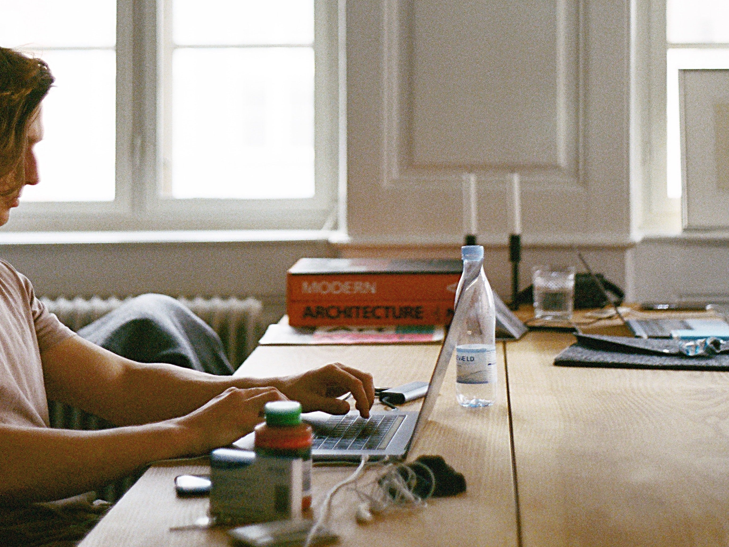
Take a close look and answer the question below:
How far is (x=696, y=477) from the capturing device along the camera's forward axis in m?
0.98

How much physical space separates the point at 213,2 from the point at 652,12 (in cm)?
132

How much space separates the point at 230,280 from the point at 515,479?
5.62 ft

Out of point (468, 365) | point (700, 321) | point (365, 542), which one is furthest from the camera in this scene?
point (700, 321)

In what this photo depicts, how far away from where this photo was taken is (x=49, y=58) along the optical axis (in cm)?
290

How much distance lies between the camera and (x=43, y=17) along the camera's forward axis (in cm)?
288

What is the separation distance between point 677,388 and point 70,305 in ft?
5.32

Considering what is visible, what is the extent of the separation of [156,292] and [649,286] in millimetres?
1386

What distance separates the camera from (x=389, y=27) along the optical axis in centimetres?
249

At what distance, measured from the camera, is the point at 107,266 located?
8.52 ft

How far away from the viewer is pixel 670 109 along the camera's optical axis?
2742 millimetres

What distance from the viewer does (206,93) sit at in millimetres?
2872

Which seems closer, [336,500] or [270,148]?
[336,500]

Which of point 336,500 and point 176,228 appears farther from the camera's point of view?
point 176,228

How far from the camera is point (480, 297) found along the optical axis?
1.48 meters

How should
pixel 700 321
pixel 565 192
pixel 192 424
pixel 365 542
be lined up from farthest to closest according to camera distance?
pixel 565 192
pixel 700 321
pixel 192 424
pixel 365 542

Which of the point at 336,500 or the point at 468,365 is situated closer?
the point at 336,500

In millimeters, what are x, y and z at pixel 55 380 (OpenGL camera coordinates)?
(-519, -180, -1548)

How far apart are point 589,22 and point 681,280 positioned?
74 centimetres

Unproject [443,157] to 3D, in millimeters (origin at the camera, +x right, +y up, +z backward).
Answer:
(213, 310, -2492)

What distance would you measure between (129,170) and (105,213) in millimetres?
151

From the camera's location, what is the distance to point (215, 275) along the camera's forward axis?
8.53ft

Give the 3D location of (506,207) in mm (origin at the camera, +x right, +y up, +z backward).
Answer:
(381, 177, -2487)
